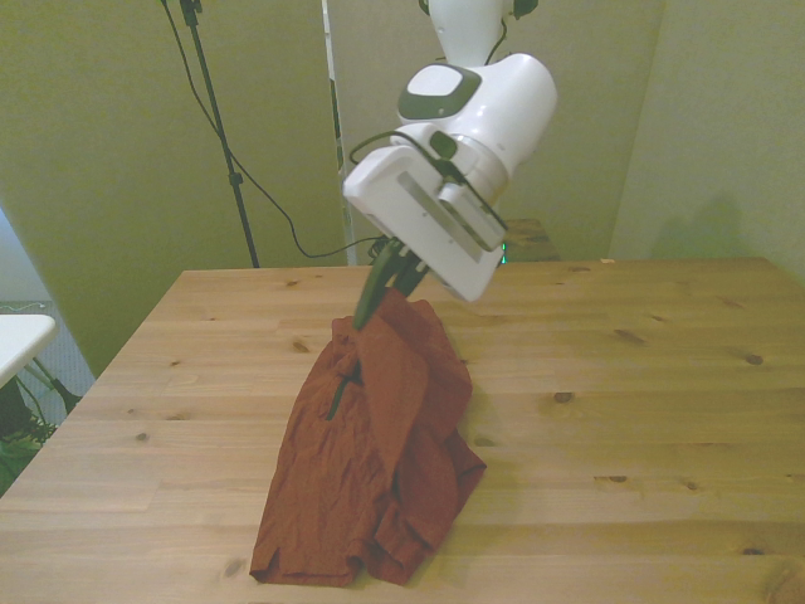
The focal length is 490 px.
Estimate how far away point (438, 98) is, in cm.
52.3
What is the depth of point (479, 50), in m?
0.676
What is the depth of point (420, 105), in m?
0.538
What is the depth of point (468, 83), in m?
0.522
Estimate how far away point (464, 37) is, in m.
0.671
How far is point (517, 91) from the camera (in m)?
0.501
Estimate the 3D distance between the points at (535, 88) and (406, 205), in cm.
18.4
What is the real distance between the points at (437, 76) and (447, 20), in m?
0.187
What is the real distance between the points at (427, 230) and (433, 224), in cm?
1.0
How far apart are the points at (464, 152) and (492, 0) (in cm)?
30.2
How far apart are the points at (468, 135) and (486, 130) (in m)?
0.019
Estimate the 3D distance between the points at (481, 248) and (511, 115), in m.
0.141
